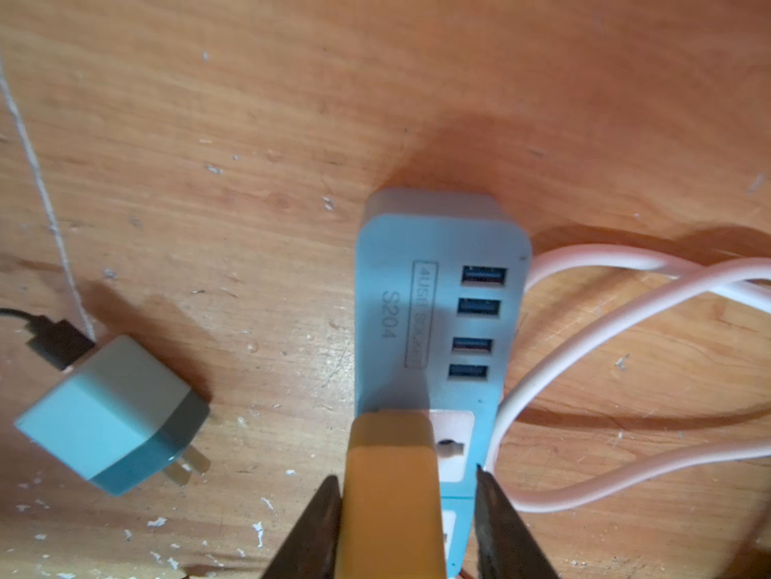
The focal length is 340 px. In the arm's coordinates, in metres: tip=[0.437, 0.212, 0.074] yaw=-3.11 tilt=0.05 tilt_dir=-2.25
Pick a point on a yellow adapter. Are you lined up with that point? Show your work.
Yellow adapter: pixel (390, 530)
Going straight down, the gripper lands at: (412, 493)
Offset right in the image: about -0.006 m
Offset up in the image: about 0.007 m, after correcting for the viewing angle (in raw pixels, the point is below the landing spot)
Image right, in the arm's axes = (cos(yaw), sin(yaw)) = (cos(-3.11), sin(-3.11)) = (-1.000, -0.032)
Image up, in the arm's axes = (-sin(yaw), cos(yaw)) = (0.032, -1.000)
Move = offset right * image right + offset up * image up = -0.006 * (-1.000, -0.032) + 0.007 * (0.032, -1.000) = (0.006, -0.007) m
Goal = tip + move = (0.437, 0.212) + (0.006, -0.007) = (0.443, 0.205) m
Distance to move = sqrt(0.006^2 + (-0.007)^2) = 0.009 m
Lined up (within 0.02 m)? 0.009 < 0.02, so yes
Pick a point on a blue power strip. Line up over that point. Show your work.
Blue power strip: pixel (407, 318)
Going straight down, the gripper lands at: (412, 493)
Offset right in the image: about -0.001 m
Offset up in the image: about 0.041 m
Image right, in the arm's axes = (cos(yaw), sin(yaw)) = (cos(-3.11), sin(-3.11)) = (-1.000, -0.032)
Image up, in the arm's axes = (-sin(yaw), cos(yaw)) = (0.032, -1.000)
Move = offset right * image right + offset up * image up = -0.001 * (-1.000, -0.032) + 0.041 * (0.032, -1.000) = (0.002, -0.041) m
Goal = tip + move = (0.437, 0.212) + (0.002, -0.041) = (0.439, 0.171) m
Distance to move = sqrt(0.002^2 + (-0.041)^2) = 0.041 m
Already lined up (within 0.02 m)? 0.041 >= 0.02, so no
